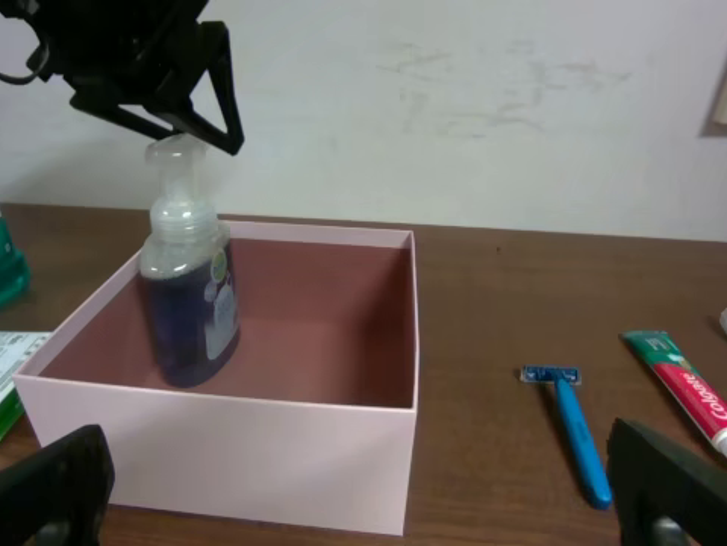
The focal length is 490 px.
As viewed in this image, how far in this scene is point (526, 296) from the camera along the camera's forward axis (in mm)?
484

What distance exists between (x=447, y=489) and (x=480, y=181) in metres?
0.402

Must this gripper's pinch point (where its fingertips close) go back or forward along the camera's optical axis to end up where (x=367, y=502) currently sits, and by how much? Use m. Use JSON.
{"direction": "forward", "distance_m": 0.151}

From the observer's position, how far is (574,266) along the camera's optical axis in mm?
543

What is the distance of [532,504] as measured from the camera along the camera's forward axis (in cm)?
28.2

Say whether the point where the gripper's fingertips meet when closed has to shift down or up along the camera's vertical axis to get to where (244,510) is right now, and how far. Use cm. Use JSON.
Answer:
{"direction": "down", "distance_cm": 9.1}

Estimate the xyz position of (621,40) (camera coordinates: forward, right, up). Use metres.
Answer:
(0.516, 0.268, 0.242)

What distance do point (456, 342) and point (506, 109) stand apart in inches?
11.52

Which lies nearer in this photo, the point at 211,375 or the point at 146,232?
the point at 211,375

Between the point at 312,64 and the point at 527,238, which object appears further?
the point at 527,238

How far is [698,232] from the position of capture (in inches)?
24.12

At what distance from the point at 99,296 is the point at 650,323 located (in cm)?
44.9

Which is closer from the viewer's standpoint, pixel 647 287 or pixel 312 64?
pixel 647 287

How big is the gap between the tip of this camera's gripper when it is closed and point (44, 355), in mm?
218

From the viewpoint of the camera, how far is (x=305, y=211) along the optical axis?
2.091 feet

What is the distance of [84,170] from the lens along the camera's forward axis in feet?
2.067

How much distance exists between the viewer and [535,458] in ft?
1.021

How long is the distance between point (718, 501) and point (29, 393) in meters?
0.262

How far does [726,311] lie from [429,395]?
0.291m

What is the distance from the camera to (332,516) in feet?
0.835

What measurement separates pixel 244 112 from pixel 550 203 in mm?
386

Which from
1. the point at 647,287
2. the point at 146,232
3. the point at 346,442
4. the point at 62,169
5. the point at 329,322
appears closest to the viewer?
the point at 346,442

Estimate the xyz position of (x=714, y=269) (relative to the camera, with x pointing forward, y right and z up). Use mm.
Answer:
(551, 386, 4)

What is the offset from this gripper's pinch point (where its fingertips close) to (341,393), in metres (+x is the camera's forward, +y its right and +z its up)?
(0.260, -0.013, -0.052)

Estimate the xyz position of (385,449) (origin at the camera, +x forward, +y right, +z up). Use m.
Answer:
(0.225, 0.010, -0.081)

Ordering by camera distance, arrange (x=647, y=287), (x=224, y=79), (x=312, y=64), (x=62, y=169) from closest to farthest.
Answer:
(x=224, y=79)
(x=647, y=287)
(x=312, y=64)
(x=62, y=169)

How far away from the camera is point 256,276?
1.341ft
